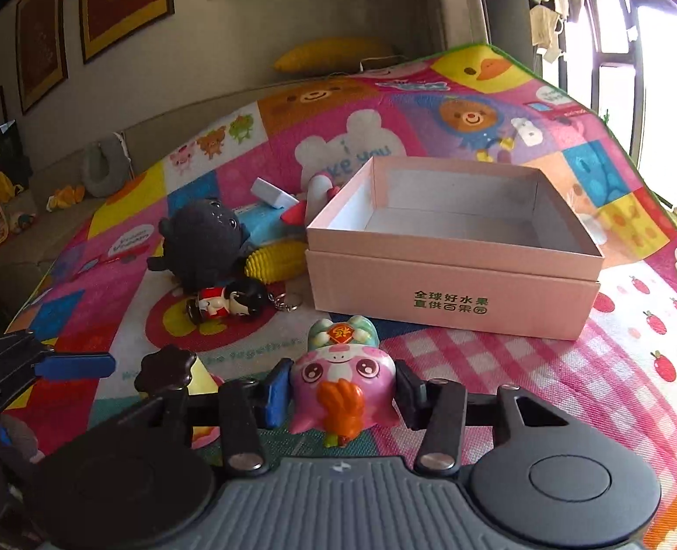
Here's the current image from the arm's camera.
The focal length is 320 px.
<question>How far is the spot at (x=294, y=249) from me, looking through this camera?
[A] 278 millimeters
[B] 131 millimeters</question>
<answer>[A] 278 millimeters</answer>
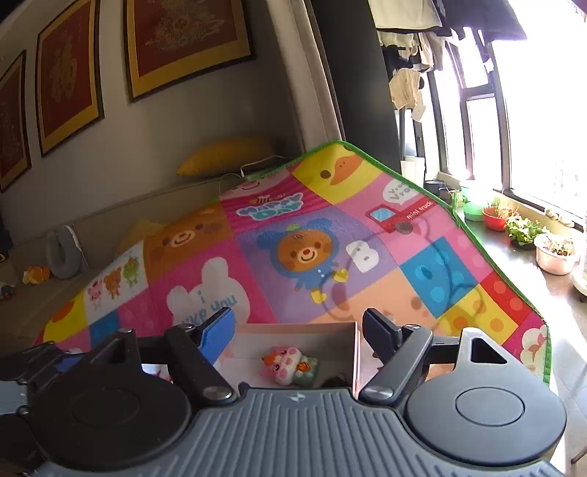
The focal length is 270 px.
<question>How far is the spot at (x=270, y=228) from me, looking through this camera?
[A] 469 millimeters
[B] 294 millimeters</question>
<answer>[A] 469 millimeters</answer>
